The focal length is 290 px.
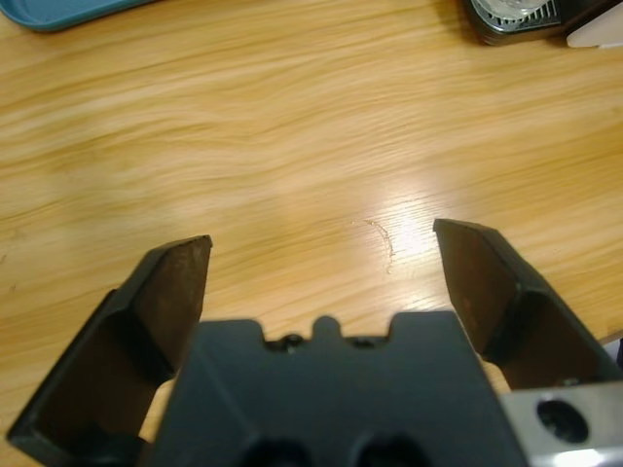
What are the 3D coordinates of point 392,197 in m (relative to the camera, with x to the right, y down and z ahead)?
(0.063, -0.046, 0.242)

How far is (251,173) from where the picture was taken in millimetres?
226

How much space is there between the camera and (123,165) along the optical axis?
8.45 inches

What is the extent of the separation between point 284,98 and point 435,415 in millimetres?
233

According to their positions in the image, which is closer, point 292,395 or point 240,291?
point 292,395

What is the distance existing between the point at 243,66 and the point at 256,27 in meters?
0.030

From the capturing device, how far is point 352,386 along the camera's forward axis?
0.153 ft

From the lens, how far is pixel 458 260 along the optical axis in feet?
0.331

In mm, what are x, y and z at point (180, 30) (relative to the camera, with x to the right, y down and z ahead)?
(-100, -161, 207)

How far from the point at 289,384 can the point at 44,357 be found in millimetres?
285

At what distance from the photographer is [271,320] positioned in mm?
243

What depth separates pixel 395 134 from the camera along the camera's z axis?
23.6cm

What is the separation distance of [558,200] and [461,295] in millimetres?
242

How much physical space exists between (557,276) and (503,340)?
255 millimetres

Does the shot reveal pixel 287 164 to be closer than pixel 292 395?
No

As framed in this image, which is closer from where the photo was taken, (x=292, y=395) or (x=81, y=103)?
(x=292, y=395)

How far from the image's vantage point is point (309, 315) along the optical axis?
246mm

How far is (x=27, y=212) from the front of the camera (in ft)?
0.691

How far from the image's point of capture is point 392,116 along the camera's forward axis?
23.3 cm

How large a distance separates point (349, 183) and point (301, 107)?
6.9 cm

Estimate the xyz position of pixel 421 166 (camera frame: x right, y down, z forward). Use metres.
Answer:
(0.086, -0.072, 0.241)
